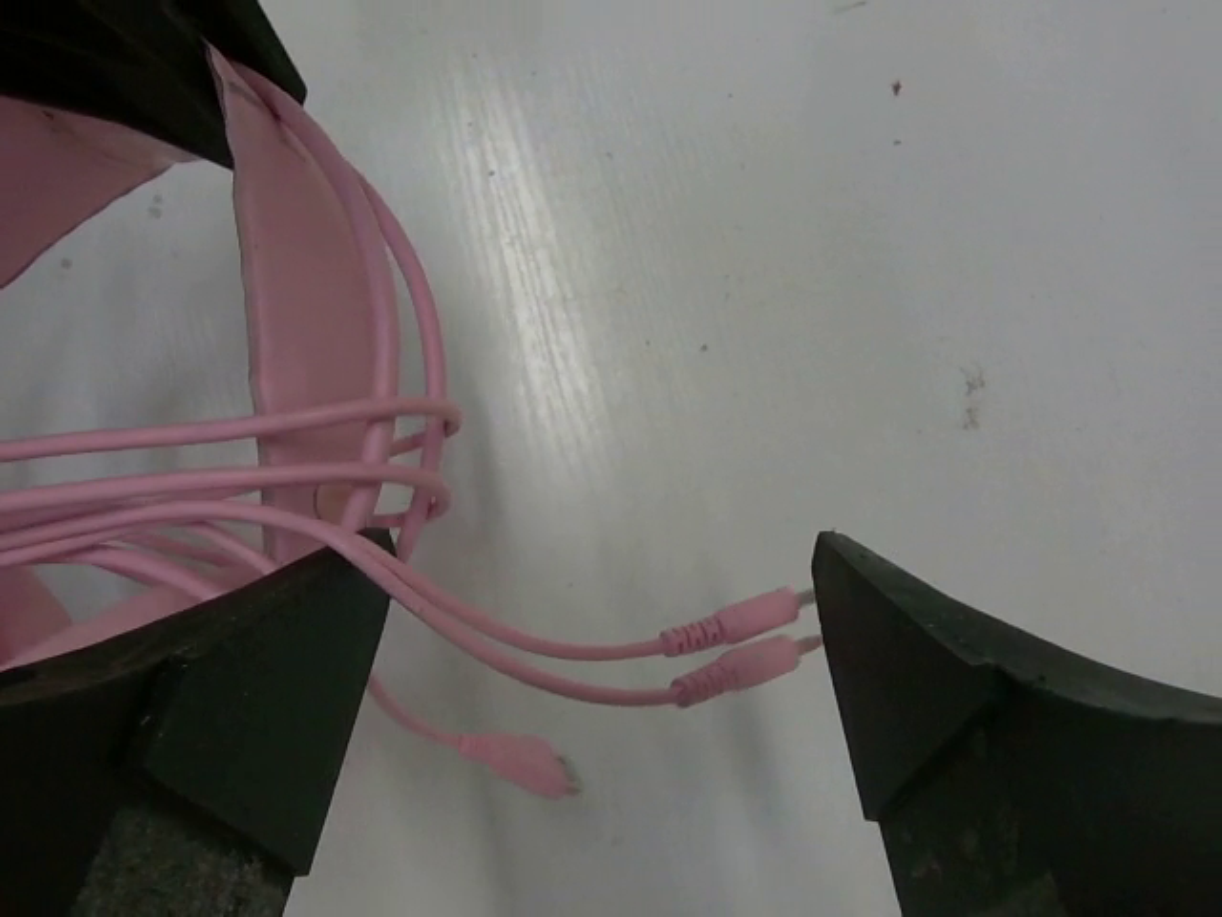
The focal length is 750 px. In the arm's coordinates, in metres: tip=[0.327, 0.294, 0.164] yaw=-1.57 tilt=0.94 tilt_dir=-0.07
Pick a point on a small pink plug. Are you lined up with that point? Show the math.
Small pink plug: at (527, 763)
Where the gripper would land if it went straight down: (580, 526)
Error right in the picture ≈ -0.020 m
Error up in the picture ≈ -0.092 m
Picture right, in the arm's axes = (cos(yaw), sin(yaw)) = (cos(-1.57), sin(-1.57)) = (0.001, -1.000)
Picture up, in the arm's axes = (-sin(yaw), cos(yaw)) = (1.000, 0.001)
Move = error right × picture right + error up × picture up = -0.020 × (0.001, -1.000) + (-0.092) × (1.000, 0.001) = (-0.092, 0.020) m
Target = tip + move = (0.327, 0.294) + (-0.092, 0.020) = (0.235, 0.314) m
Length of the move = √((-0.092)² + 0.020²) = 0.094 m
Lined up (within 0.02 m)? 0.094 ≥ 0.02, so no
